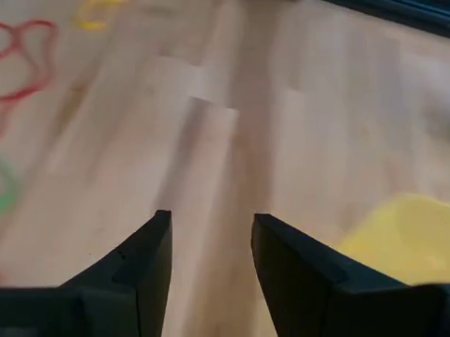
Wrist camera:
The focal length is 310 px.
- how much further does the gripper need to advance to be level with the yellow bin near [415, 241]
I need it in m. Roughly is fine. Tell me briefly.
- Roughly 0.09 m.
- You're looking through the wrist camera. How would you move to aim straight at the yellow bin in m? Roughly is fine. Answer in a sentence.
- It needs 0.15 m to the right and 0.07 m down.
